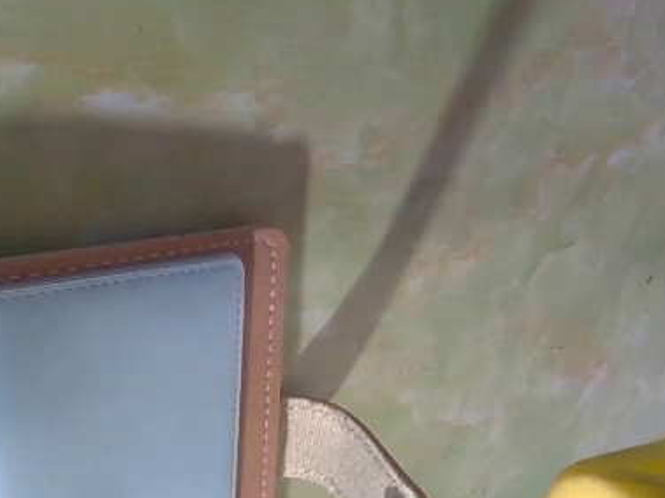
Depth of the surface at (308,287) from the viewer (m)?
0.154 m.
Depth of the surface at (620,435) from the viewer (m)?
0.308 m.
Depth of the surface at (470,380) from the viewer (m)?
0.211 m.
